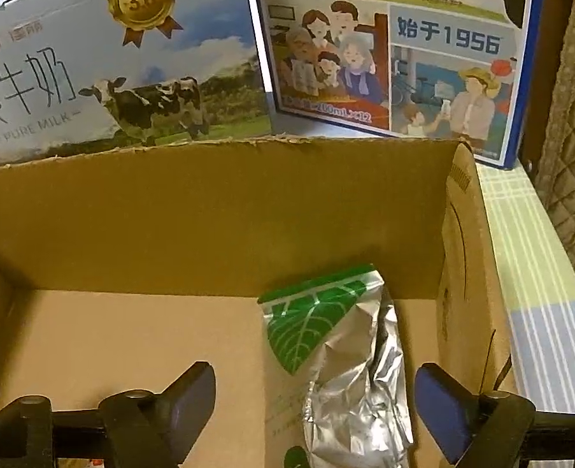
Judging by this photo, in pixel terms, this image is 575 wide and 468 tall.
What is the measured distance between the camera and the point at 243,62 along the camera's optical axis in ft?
1.110

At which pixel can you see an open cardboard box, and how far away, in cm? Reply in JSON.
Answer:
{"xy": [164, 213], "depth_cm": 25.5}

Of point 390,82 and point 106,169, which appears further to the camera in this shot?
point 390,82

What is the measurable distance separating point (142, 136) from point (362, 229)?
0.215m

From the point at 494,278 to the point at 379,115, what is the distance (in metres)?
0.265

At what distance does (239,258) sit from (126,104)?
164mm

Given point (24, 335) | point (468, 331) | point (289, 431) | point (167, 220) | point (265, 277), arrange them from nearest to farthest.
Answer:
1. point (468, 331)
2. point (289, 431)
3. point (167, 220)
4. point (265, 277)
5. point (24, 335)

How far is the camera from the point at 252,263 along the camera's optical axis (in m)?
0.281

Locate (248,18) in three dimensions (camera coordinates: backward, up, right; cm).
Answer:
(-31.3, 15.2, -2.9)

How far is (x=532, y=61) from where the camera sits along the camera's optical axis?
0.923 feet

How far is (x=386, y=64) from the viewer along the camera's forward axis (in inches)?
13.69

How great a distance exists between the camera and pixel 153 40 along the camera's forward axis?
0.311 m

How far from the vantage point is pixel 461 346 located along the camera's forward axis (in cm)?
18.7

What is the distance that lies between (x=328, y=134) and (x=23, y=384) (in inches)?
12.63

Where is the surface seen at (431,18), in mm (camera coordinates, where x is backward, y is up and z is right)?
(-299, 152, 98)

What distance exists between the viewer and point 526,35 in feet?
0.882

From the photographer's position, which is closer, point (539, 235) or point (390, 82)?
point (539, 235)

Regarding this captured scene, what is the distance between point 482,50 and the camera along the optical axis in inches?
11.61
